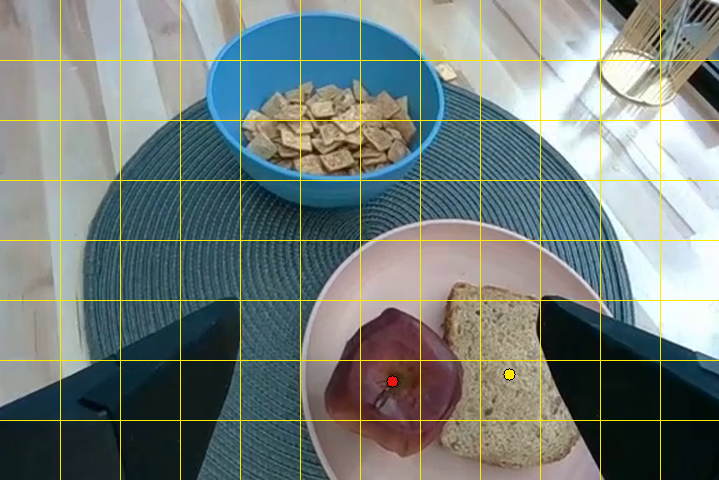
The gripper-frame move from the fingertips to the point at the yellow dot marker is 7.5 cm to the right, 10.3 cm down and 11.9 cm forward.
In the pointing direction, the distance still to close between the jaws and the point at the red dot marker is 6.6 cm.
